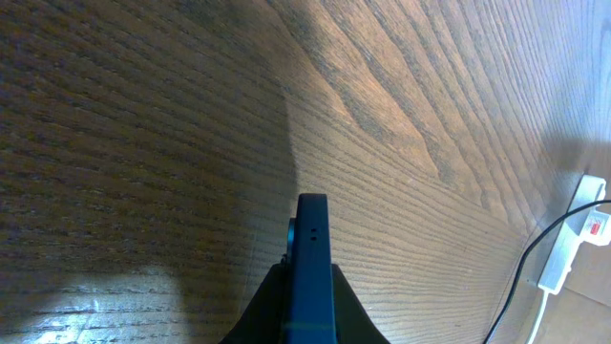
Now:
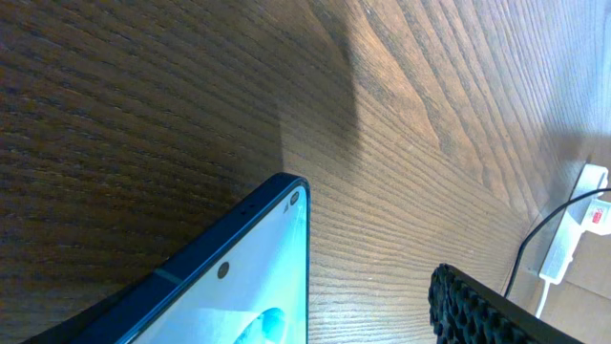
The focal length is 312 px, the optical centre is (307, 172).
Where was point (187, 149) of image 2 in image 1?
[192, 209]
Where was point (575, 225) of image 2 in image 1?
[573, 235]
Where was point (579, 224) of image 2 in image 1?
[578, 234]
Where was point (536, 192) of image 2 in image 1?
[534, 207]
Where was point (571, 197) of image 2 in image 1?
[569, 208]
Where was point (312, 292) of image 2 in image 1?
hidden
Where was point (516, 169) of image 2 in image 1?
[515, 188]
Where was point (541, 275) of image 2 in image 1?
[540, 286]
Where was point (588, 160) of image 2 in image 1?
[586, 169]
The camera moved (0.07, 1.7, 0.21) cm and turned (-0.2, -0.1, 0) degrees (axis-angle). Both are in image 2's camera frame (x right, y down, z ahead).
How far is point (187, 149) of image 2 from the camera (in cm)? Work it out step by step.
In image 1: (192, 209)
Lens distortion: small
With the camera's turn undone = (192, 209) rotated by (0.2, 0.1, 0) degrees = (193, 208)
Disparity in y = 208 - 149 = 59 px
Pixels from centre = 208 - 172 = 36 px
Depth = (focal length × move down - pixels from centre × move ahead) / disparity = (312 × 1.7 - 36 × 0.21) / 59 = (530.4 - 7.56) / 59 = 522.84 / 59 = 8.9 cm
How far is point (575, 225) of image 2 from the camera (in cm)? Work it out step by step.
In image 1: (573, 235)
Lens distortion: small
With the camera's turn undone = (573, 235) rotated by (0.2, 0.1, 0) degrees = (574, 234)
Disparity in y = 234 - 225 = 9 px, too small to triangulate
Depth by eye ≈ 50.4 cm
